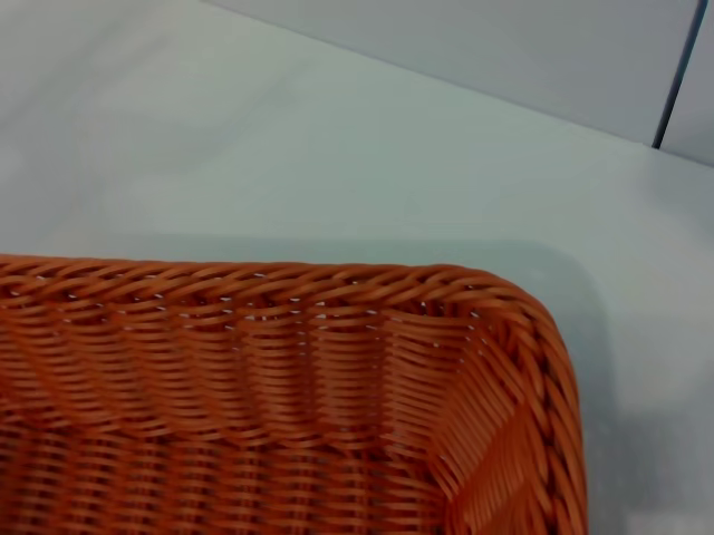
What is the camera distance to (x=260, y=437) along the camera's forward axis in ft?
1.127

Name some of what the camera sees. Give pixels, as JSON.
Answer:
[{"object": "basket", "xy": [336, 380]}]

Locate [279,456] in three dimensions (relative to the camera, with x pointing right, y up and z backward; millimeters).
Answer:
(-43, -95, -344)

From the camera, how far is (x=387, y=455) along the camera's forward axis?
33.8 centimetres

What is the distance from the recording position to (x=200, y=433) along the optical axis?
348mm

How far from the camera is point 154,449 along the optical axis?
35.1 centimetres

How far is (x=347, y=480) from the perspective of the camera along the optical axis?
333 mm

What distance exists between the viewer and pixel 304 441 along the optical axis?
13.40 inches

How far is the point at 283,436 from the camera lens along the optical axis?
1.118ft

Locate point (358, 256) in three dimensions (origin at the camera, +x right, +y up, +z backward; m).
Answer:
(-0.004, 0.007, -0.411)

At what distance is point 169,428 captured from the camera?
1.143 ft
